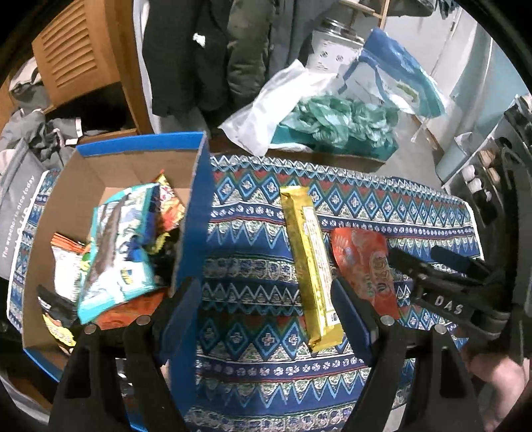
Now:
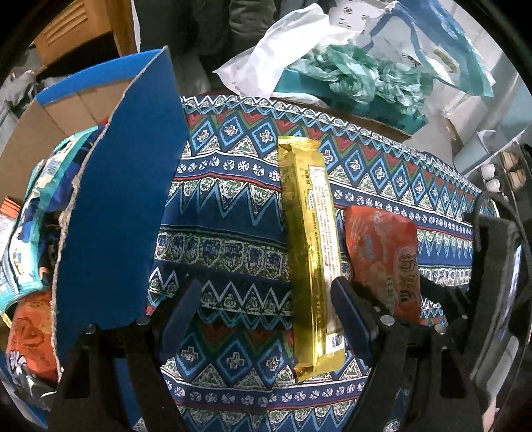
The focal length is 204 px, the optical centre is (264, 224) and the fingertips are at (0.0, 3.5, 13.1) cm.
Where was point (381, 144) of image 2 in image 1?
[354, 180]
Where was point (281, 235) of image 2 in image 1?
[289, 253]
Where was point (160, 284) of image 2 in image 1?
[209, 294]
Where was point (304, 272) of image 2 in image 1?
[307, 276]
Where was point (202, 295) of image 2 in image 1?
[242, 296]
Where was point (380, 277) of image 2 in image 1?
[360, 275]
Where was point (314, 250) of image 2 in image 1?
[311, 260]
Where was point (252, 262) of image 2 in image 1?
[272, 272]
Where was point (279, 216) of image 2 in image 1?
[286, 241]
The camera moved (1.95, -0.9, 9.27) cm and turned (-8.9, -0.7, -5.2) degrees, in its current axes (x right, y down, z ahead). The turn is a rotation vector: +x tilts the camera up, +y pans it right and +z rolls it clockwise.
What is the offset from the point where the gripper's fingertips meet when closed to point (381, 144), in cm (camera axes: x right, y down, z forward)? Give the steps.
In image 1: (354, 180)
Lens distortion: too large to triangulate
Estimated depth: about 21.4 cm
Right of the camera: about 14.8 cm
Down from the camera: about -10.1 cm
From the fingertips = (right, down, depth) - fingertips = (14.8, -10.1, 21.4) - (0.0, 3.5, 13.1) = (14.8, -13.6, 8.3) cm
Between the fingers? no
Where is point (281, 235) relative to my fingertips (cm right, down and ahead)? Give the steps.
In image 1: (289, 253)
Lens distortion: too large to triangulate
Estimated depth: about 17.4 cm
Right of the camera = (x - centre x) * depth / focal length = (281 - 264) * 17.4 / 204 = 1.4 cm
Down from the camera = (y - centre y) * depth / focal length = (235 - 224) * 17.4 / 204 = 0.9 cm
From the fingertips = (right, down, depth) - fingertips = (1.4, 0.9, 17.4) - (0.0, 3.5, 13.1) = (1.4, -2.6, 4.3) cm
Between the fingers? no
